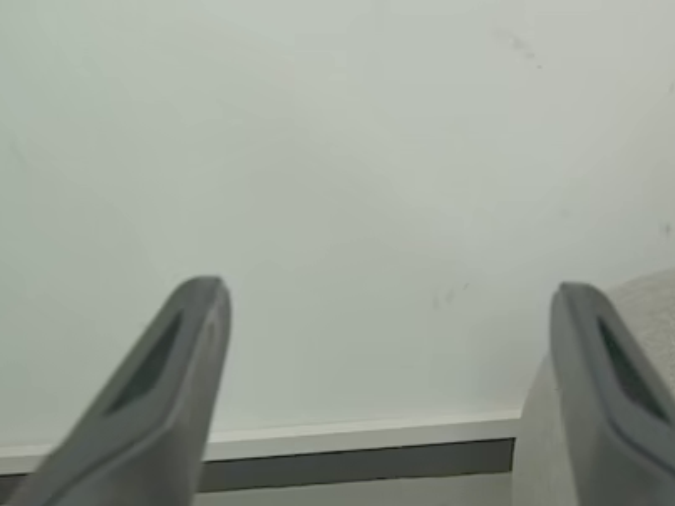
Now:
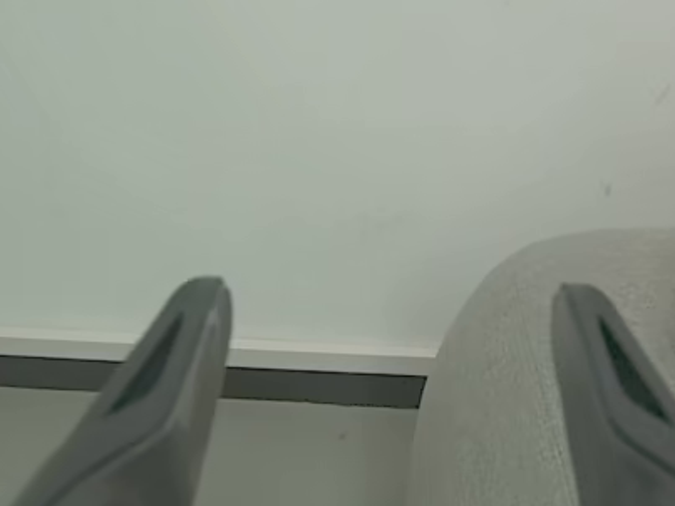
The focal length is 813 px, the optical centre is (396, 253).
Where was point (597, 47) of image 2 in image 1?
[634, 95]
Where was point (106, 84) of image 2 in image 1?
[179, 201]
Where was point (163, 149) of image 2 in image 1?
[238, 253]
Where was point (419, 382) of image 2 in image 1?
[509, 444]
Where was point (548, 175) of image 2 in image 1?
[607, 223]
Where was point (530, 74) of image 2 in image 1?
[573, 131]
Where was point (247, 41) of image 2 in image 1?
[302, 142]
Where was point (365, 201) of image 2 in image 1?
[434, 274]
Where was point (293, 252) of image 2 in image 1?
[372, 332]
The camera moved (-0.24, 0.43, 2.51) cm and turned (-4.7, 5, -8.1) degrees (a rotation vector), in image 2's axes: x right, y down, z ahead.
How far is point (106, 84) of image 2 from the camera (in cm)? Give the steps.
In image 1: (179, 201)
Lens distortion: small
Without the rotation = (179, 201) rotated by (4.7, -5, 8.1) degrees = (113, 95)
Disparity in y = 95 - 84 = 11 px
Pixels from centre = 95 - 253 = -158 px
Depth = (focal length × move down - pixels from centre × move ahead) / disparity = (813 × 0.43 - (-158) × 2.51) / 11 = (349.59 - (-396.58)) / 11 = 746.17 / 11 = 67.8 cm
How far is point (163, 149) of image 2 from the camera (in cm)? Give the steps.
In image 1: (238, 253)
Lens distortion: small
Without the rotation = (238, 253) rotated by (4.7, -5, 8.1) degrees = (169, 158)
Disparity in y = 158 - 149 = 9 px, too small to triangulate
Estimated depth ≈ 70.2 cm
